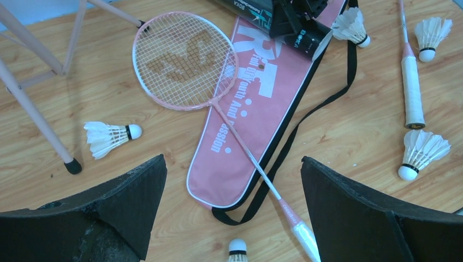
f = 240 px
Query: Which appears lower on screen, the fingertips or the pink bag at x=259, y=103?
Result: the fingertips
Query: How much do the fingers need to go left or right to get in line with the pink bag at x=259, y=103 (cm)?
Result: right 4.5 cm
